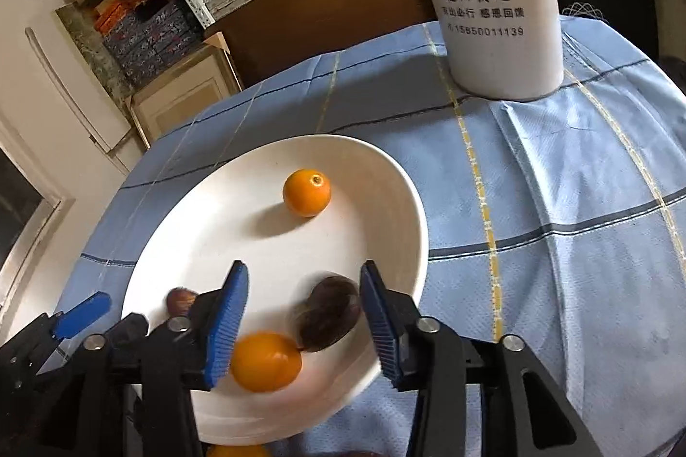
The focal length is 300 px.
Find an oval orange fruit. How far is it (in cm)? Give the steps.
Position in the image: (307, 187)
Endpoints: (282, 193), (330, 193)
Size in pixels = 330 - 282 = 48 px
Real size ≈ 3.6 cm
Distance from the camera = focal length * real size / size in pixels = 300 * 3.6 / 48 = 22.5 cm
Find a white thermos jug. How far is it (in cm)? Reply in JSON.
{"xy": [511, 4], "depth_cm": 16.2}
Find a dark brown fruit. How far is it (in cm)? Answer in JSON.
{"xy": [328, 314], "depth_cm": 13.9}
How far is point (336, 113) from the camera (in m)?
0.350
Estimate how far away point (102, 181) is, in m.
1.175
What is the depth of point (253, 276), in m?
0.221
